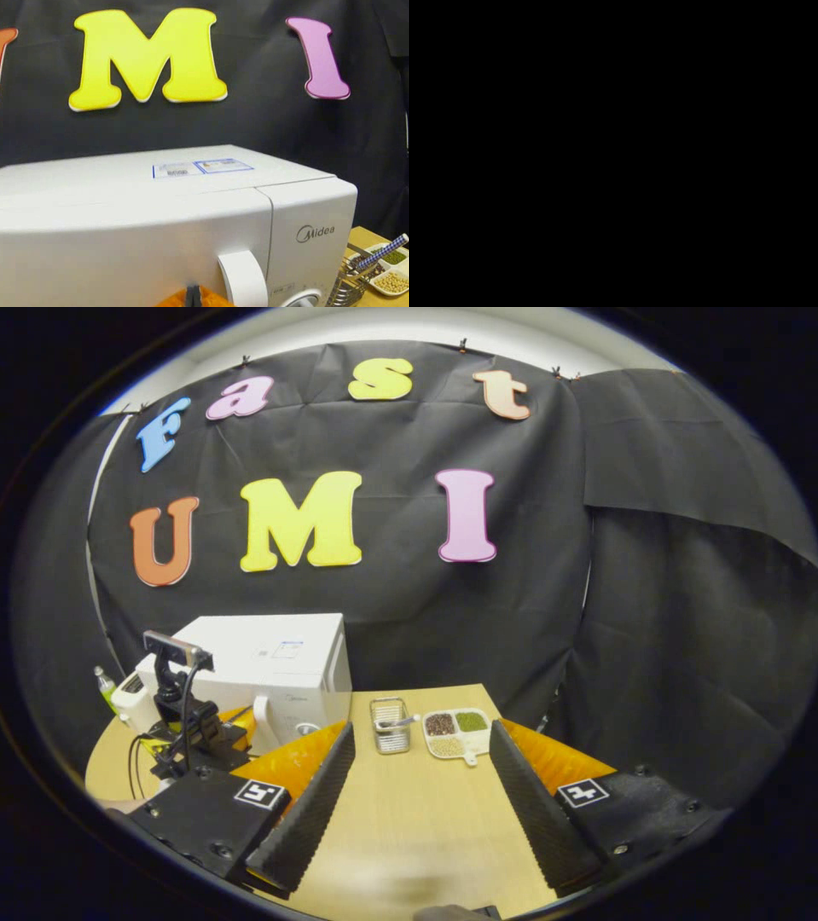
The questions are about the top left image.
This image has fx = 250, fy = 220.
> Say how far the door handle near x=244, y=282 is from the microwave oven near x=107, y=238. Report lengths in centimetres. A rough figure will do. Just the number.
7
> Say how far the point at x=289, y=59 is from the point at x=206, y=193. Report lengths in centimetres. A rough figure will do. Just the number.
58
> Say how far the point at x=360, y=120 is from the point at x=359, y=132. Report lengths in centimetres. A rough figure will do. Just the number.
4
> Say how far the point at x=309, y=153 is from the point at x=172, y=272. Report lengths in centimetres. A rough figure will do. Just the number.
56
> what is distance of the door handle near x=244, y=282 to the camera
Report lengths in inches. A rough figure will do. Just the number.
4
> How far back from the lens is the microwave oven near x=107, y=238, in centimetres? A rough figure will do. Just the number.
11
